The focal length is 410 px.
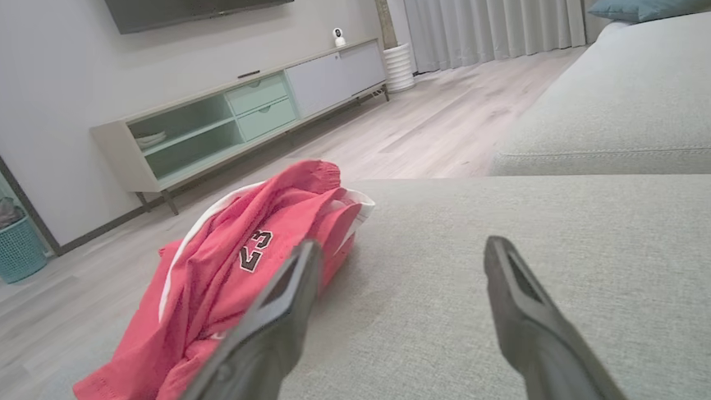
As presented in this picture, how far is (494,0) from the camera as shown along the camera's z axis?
3494 millimetres

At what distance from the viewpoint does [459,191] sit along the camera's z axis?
0.470 metres

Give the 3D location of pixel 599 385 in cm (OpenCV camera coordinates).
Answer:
(4.0, 3.0, 6.0)

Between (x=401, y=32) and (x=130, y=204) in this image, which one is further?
(x=401, y=32)

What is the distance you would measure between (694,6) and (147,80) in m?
2.486

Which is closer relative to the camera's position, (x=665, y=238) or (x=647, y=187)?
(x=665, y=238)

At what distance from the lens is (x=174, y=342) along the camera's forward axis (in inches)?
11.76

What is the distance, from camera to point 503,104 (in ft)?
7.200

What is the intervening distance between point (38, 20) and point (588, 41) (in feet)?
11.753

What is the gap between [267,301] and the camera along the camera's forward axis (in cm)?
8.9

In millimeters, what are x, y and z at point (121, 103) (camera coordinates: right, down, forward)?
(-1205, -500, 2236)

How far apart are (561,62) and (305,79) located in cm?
183.2

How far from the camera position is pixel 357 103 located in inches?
140.84

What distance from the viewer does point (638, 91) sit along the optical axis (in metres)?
0.614

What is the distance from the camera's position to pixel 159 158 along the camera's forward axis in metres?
2.113

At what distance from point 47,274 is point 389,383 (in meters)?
2.167

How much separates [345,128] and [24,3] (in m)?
1.731

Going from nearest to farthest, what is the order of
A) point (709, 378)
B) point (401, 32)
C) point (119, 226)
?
point (709, 378) → point (119, 226) → point (401, 32)

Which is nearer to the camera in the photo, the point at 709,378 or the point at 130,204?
the point at 709,378

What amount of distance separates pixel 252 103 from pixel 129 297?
4.416ft

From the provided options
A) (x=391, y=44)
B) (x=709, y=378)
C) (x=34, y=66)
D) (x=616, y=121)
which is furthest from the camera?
(x=391, y=44)

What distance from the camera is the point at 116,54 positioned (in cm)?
221.1

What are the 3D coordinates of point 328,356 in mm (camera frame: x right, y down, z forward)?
(-18, 109, 281)
